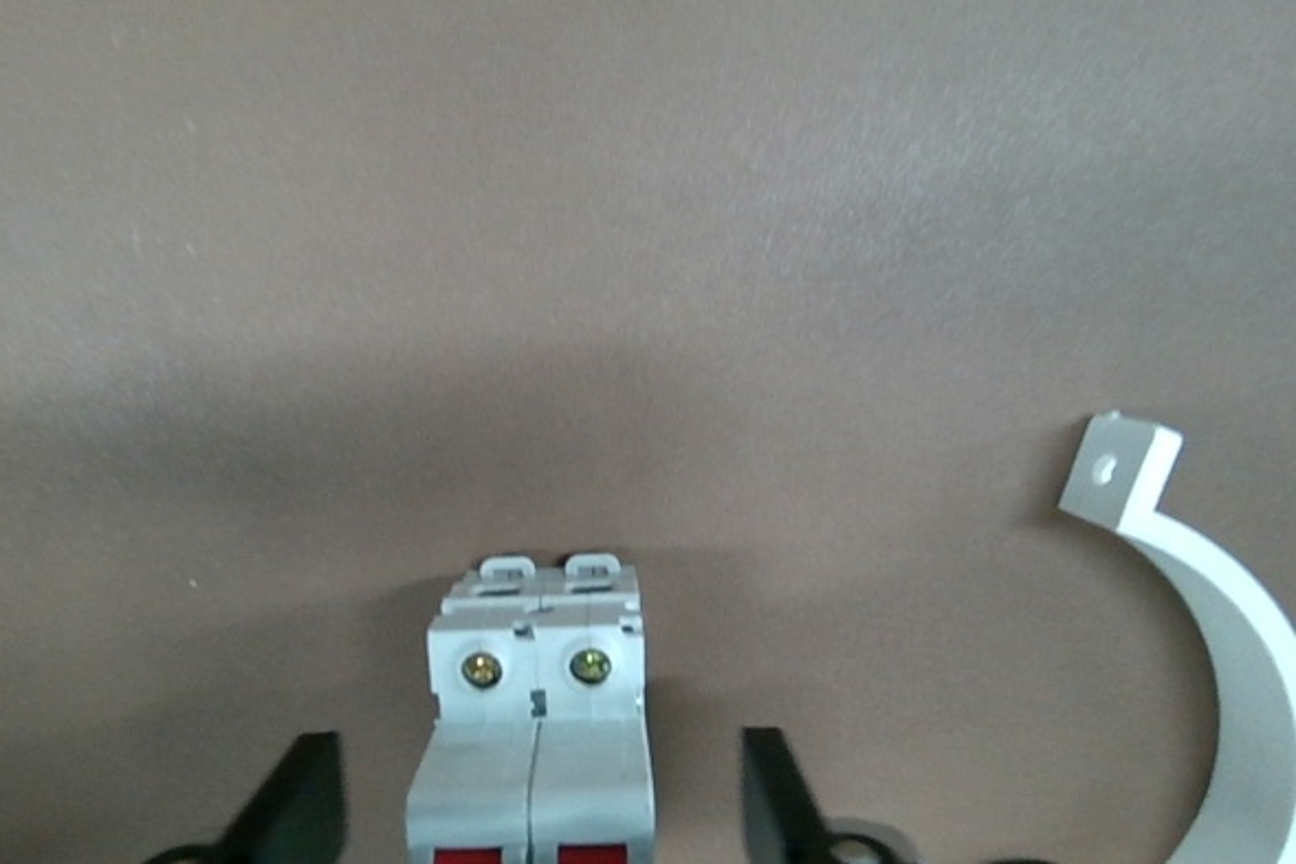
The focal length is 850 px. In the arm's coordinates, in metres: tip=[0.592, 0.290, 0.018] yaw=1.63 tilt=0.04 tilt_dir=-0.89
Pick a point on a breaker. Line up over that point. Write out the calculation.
Breaker: at (531, 803)
Going straight down, the gripper lands at: (540, 759)
Offset right in the picture ≈ 0.002 m
Offset up in the picture ≈ 0.015 m (as if seen from straight overhead; perspective puts the point's pixel below the landing spot)
Picture right, in the arm's axes = (cos(yaw), sin(yaw)) = (cos(1.63), sin(1.63)) = (-0.059, 0.998)
Picture up, in the arm's axes = (-sin(yaw), cos(yaw)) = (-0.998, -0.059)
Move = offset right * picture right + offset up * picture up = 0.002 * (-0.059, 0.998) + 0.015 * (-0.998, -0.059) = (-0.015, 0.001) m
Target = tip + move = (0.592, 0.290) + (-0.015, 0.001) = (0.577, 0.291) m
Distance to move = sqrt((-0.015)^2 + 0.001^2) = 0.015 m
Already lined up (within 0.02 m)? 0.015 < 0.02, so yes
